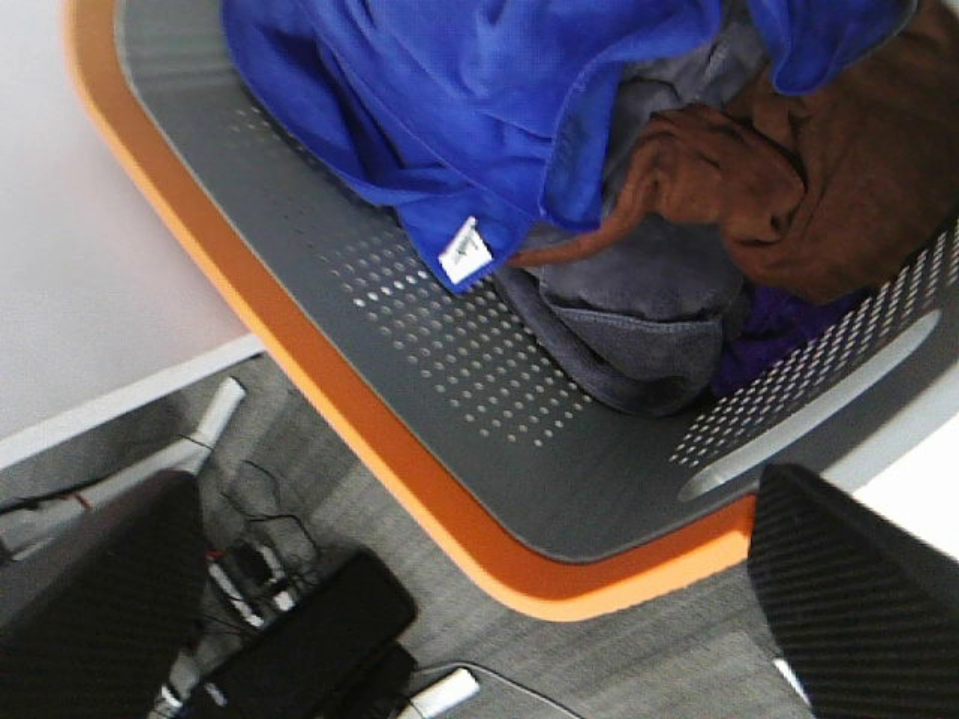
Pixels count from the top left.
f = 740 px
Question: Which side of the image has the brown cloth located at (779, 180) in it, right or left?
Answer: right

Question: If you counted objects on each side of the photo's vertical midline, which side's count, left or right, would include the brown cloth located at (779, 180)?
Answer: right

